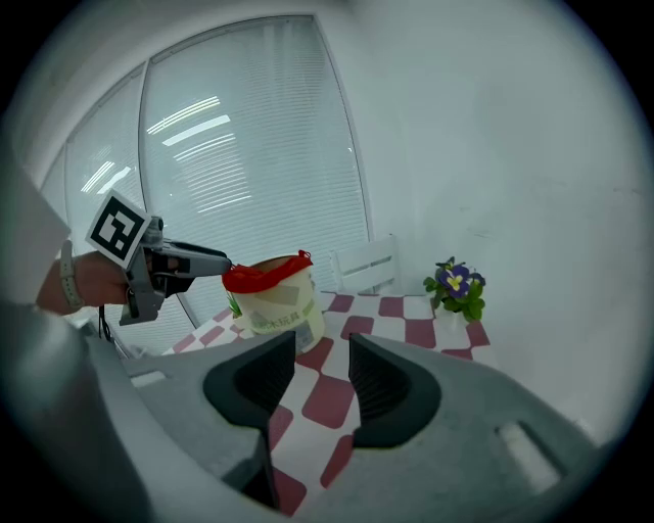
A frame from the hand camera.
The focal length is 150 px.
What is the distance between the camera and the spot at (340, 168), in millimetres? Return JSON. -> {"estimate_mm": 665}
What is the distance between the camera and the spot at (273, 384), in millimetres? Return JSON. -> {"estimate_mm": 78}
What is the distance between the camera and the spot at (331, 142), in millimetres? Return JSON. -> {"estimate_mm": 621}
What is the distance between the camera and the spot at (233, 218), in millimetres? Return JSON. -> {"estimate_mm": 633}
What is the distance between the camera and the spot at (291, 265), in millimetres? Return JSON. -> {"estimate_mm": 260}
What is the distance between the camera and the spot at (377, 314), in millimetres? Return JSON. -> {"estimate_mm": 382}
